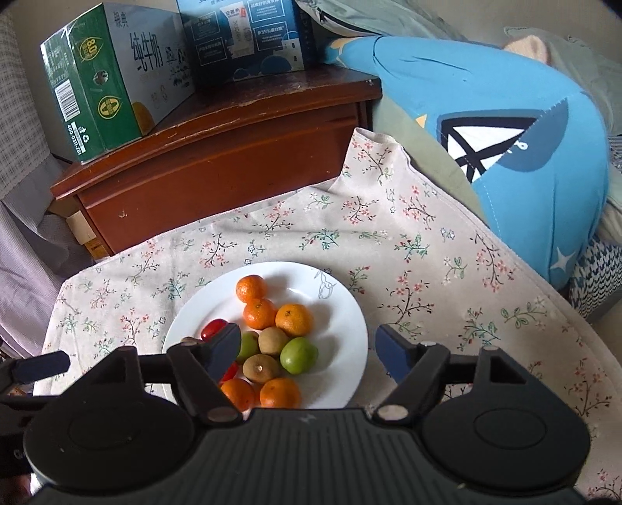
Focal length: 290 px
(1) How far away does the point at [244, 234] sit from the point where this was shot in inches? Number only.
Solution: 14.9
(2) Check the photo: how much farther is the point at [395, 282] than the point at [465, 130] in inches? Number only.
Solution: 4.0
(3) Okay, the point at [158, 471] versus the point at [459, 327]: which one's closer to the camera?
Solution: point at [158, 471]
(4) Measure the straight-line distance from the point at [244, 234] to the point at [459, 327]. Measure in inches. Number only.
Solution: 11.1
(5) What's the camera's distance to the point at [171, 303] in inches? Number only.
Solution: 12.9
